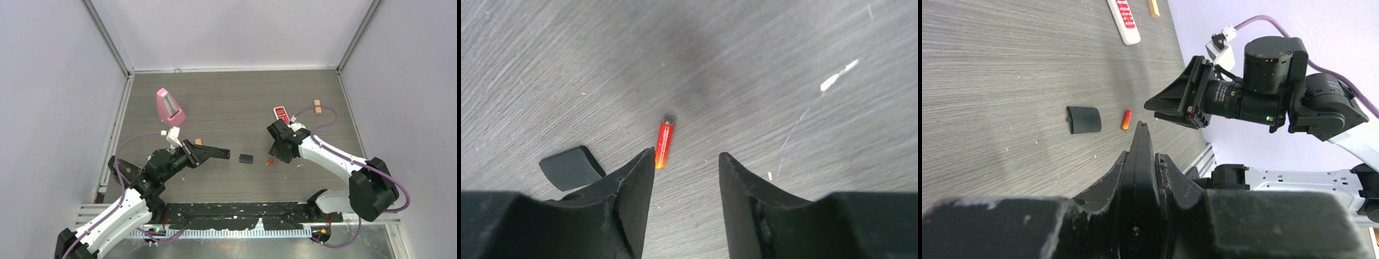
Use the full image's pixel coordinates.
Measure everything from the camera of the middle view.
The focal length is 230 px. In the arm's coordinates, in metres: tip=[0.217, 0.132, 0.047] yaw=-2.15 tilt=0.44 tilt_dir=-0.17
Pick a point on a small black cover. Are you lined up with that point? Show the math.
Small black cover: at (571, 167)
Going straight down, the gripper lands at: (696, 130)
Offset right in the image: about -0.116 m
Offset up in the image: about -0.048 m
Image right, in the arm's axes = (cos(yaw), sin(yaw)) = (cos(-2.15), sin(-2.15)) = (-0.547, -0.837)
Image up, in the arm's axes = (-sin(yaw), cos(yaw)) = (0.837, -0.547)
Move = offset right * image right + offset up * image up = -0.116 * (-0.547, -0.837) + (-0.048) * (0.837, -0.547) = (0.023, 0.123) m
New position = tip + move = (0.217, 0.132) + (0.023, 0.123) = (0.240, 0.255) m
Length of the move = sqrt(0.023^2 + 0.123^2) = 0.125 m
Lined up (within 0.02 m)? 0.125 >= 0.02, so no
